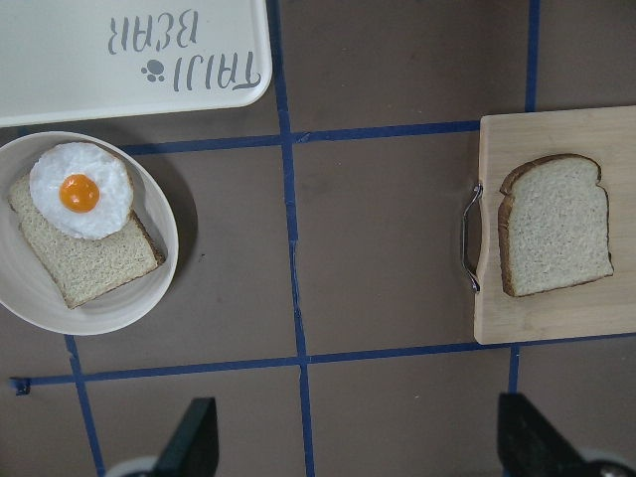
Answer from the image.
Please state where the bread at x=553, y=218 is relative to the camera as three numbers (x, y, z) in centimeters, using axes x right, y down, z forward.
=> (22.7, -2.0, 45.0)
